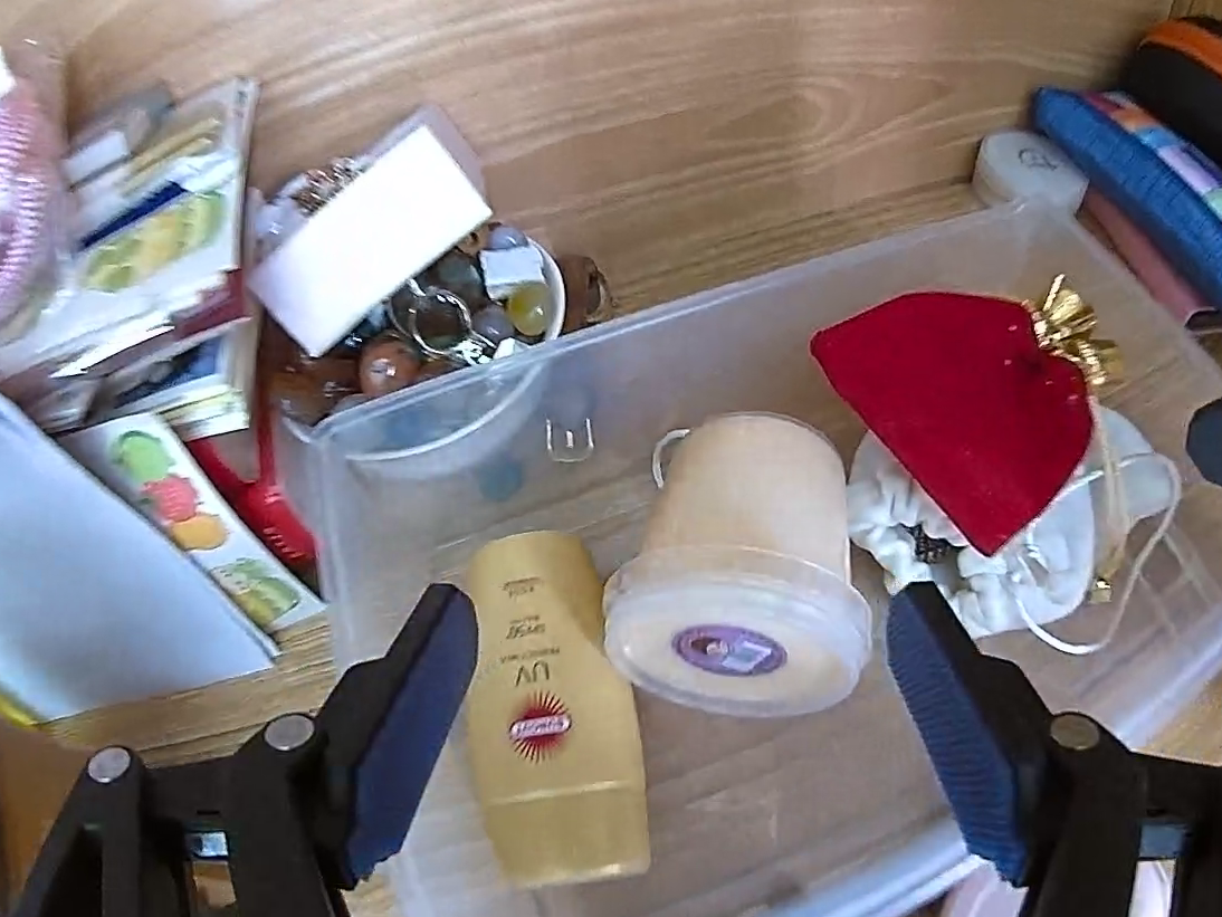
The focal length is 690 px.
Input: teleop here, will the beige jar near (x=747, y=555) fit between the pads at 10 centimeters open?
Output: yes
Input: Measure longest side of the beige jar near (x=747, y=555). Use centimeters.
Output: It's 9 centimeters long.
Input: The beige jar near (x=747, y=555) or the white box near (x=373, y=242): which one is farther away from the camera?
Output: The white box is deeper.
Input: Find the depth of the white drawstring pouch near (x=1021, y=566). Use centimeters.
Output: The camera is 18 centimeters from the white drawstring pouch near (x=1021, y=566).
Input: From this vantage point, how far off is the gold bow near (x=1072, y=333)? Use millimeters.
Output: That's 183 millimeters.
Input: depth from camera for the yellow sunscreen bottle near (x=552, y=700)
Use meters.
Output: Estimated at 0.17 meters.
